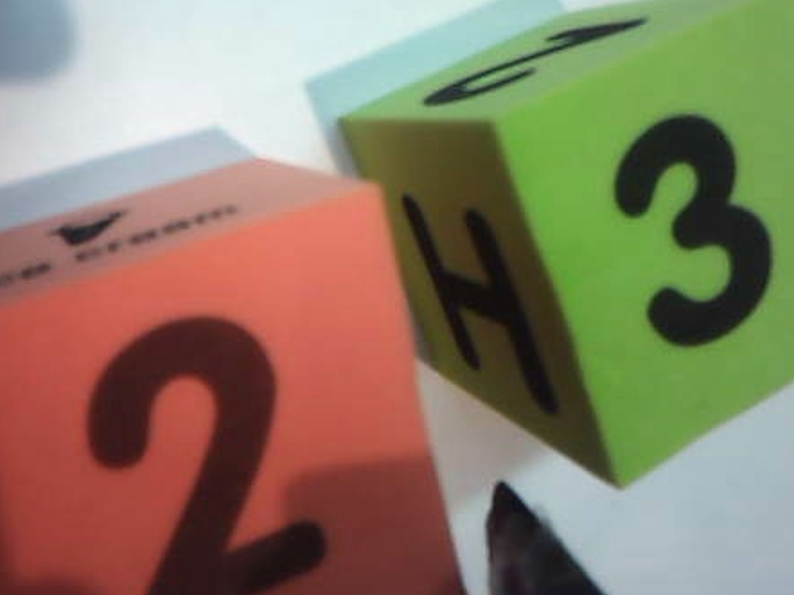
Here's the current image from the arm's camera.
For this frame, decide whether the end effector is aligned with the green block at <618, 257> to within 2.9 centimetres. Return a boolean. false
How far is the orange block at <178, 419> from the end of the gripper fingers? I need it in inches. Approximately 0.8 inches.
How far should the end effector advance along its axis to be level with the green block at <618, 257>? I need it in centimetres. Around 1.6 centimetres to go.
